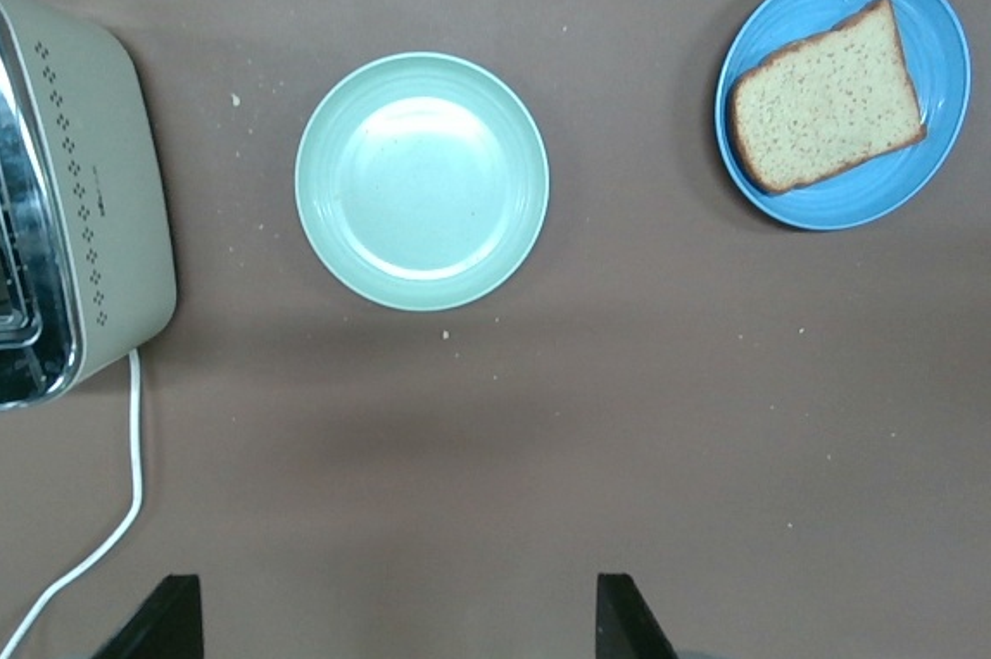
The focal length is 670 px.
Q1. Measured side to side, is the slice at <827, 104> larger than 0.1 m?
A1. yes

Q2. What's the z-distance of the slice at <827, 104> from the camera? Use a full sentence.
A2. Seen from the camera, the slice at <827, 104> lies at a depth of 0.516 m.

